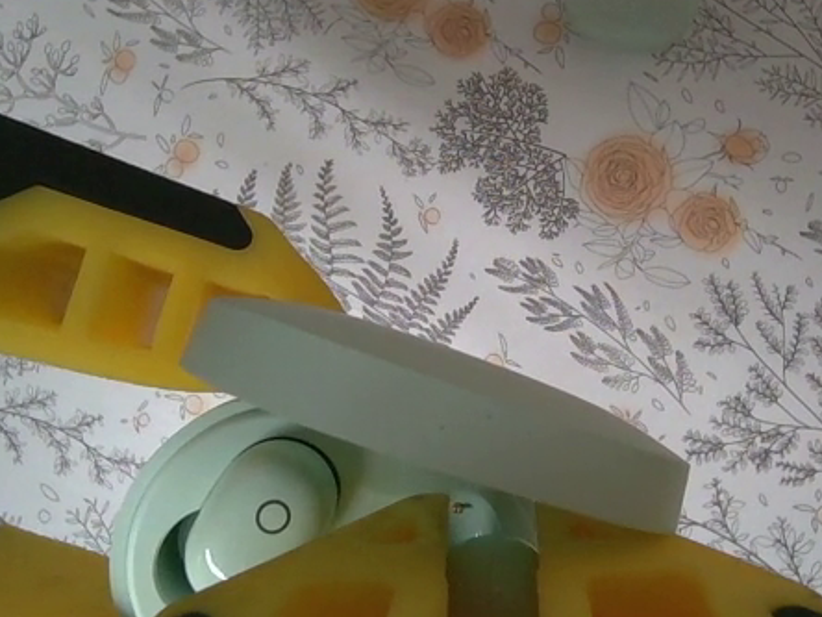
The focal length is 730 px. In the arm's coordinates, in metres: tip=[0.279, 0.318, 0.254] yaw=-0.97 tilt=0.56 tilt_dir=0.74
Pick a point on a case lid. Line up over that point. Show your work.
Case lid: pixel (413, 401)
Spot straight below the gripper: (488, 528)
Error right in the picture ≈ -0.004 m
Error up in the picture ≈ 0.019 m
Picture right, in the arm's axes = (cos(yaw), sin(yaw)) = (cos(-0.97), sin(-0.97)) = (0.565, -0.825)
Picture up, in the arm's axes = (-sin(yaw), cos(yaw)) = (0.825, 0.565)
Move = error right × picture right + error up × picture up = -0.004 × (0.565, -0.825) + 0.019 × (0.825, 0.565) = (0.013, 0.014) m
Target = tip + move = (0.279, 0.318) + (0.013, 0.014) = (0.292, 0.332) m
Length of the move = √(0.013² + 0.014²) = 0.019 m
Lined up already (within 0.02 m)? 0.019 < 0.02, so yes
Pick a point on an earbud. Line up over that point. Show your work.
Earbud: pixel (274, 499)
Spot straight below the gripper: (488, 528)
Error right in the picture ≈ -0.025 m
Error up in the picture ≈ 0.006 m
Picture right, in the arm's axes = (cos(yaw), sin(yaw)) = (cos(-0.97), sin(-0.97)) = (0.565, -0.825)
Picture up, in the arm's axes = (-sin(yaw), cos(yaw)) = (0.825, 0.565)
Move = error right × picture right + error up × picture up = -0.025 × (0.565, -0.825) + 0.006 × (0.825, 0.565) = (-0.009, 0.024) m
Target = tip + move = (0.279, 0.318) + (-0.009, 0.024) = (0.270, 0.342) m
Length of the move = √((-0.009)² + 0.024²) = 0.026 m
Lined up already (within 0.02 m)? 0.026 ≥ 0.02, so no
